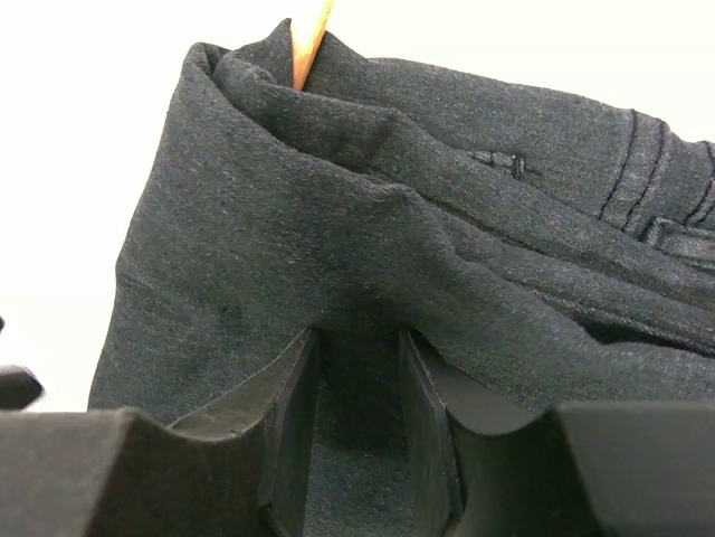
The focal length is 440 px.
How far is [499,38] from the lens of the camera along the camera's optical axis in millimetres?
140

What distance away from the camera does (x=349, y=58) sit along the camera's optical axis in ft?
0.50

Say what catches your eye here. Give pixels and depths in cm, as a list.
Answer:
- trousers [336,190]: 12.4 cm

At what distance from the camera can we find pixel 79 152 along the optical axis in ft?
0.52

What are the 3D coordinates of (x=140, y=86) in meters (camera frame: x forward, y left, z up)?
(0.152, 0.078, 0.064)

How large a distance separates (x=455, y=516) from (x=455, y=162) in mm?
112

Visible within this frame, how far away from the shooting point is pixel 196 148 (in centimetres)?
13.1

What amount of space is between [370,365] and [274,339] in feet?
0.11

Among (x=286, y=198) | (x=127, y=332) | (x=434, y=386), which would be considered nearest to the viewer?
(x=434, y=386)

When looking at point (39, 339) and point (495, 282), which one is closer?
point (495, 282)

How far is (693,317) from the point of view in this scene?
0.15 m

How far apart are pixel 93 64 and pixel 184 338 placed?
10.0 cm

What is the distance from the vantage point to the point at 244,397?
0.09 m

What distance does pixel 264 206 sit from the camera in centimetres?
12.8

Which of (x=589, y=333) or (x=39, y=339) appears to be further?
(x=39, y=339)

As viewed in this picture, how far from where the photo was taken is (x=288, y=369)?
0.346ft

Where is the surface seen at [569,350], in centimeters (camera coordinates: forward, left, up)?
(13.3, -6.3, -2.4)

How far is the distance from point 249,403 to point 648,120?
154 millimetres
